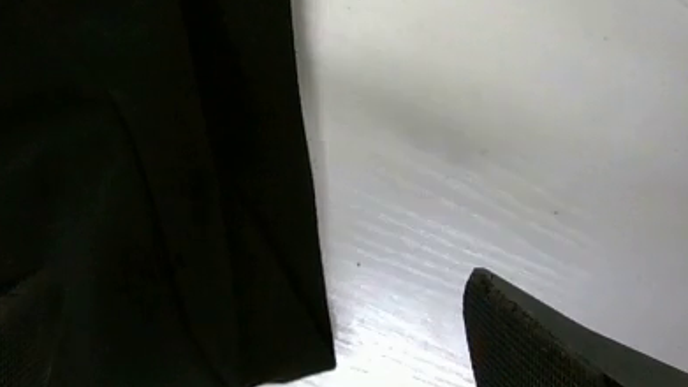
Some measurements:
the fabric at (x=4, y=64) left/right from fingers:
left: 6.5 centimeters
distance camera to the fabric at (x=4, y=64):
17.0 centimeters
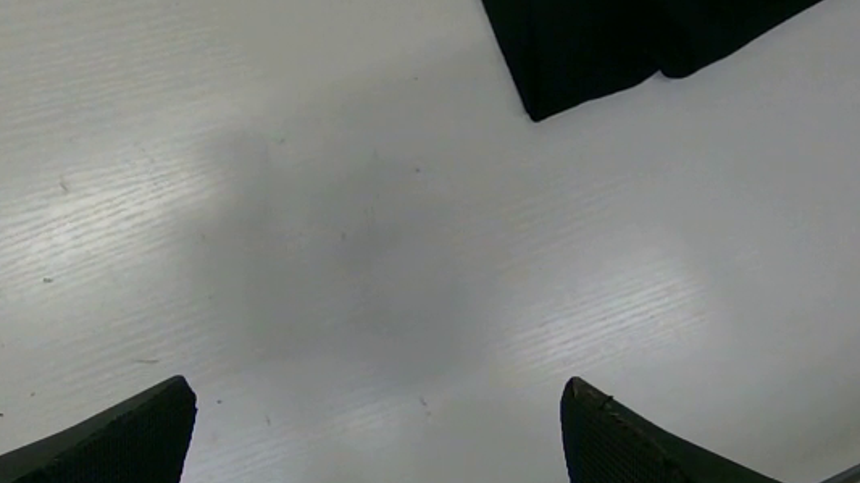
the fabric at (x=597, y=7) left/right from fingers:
right: 10.5 centimeters
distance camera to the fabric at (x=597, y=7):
31.9 centimeters
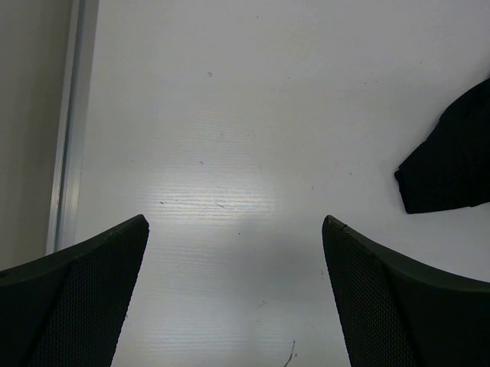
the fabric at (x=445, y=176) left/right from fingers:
right: 25.1 centimeters
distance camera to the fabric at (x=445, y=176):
36.6 centimeters
